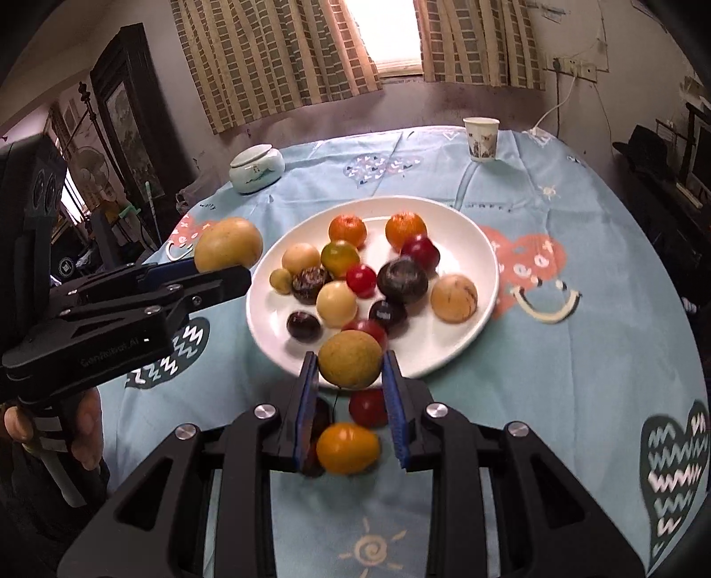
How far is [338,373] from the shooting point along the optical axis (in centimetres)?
11.4

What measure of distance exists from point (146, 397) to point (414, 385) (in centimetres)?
32.8

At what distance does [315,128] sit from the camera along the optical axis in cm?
110.7

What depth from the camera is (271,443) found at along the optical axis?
66mm

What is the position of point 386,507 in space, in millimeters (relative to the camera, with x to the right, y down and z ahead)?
(24, 149, 143)

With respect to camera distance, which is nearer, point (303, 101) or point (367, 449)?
point (367, 449)

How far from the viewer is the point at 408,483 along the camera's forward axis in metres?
0.153

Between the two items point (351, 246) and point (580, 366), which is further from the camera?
point (351, 246)

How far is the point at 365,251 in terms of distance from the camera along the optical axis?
32.0cm

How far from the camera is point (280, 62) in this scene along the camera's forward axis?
793mm

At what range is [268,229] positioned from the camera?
1.401 feet

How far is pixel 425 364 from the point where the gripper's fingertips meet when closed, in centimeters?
7.5

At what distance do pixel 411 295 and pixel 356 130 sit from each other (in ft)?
3.658

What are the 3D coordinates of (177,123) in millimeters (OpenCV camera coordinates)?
(-1070, -1022, 1182)

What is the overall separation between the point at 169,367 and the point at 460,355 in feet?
1.060

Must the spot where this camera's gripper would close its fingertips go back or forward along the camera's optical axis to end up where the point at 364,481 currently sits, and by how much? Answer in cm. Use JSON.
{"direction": "forward", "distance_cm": 3.1}

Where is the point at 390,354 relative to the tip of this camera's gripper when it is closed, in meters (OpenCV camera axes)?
(0.016, -0.009, -0.012)

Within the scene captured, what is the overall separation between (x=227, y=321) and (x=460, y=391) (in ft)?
0.865

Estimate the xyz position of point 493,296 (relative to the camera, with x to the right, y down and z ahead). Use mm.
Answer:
(115, 5, 202)

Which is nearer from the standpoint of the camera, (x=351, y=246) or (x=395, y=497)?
(x=395, y=497)

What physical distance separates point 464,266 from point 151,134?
173.8 cm

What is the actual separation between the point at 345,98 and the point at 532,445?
1.149 metres

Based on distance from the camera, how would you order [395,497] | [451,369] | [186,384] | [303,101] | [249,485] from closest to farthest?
[249,485], [395,497], [451,369], [186,384], [303,101]

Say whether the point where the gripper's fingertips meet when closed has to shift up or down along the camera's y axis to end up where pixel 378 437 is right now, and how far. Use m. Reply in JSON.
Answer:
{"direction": "down", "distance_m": 0.073}

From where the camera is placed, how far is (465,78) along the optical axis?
67.8cm

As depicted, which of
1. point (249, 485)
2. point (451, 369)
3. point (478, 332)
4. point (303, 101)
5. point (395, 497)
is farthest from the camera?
point (303, 101)

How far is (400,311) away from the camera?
8.84 inches
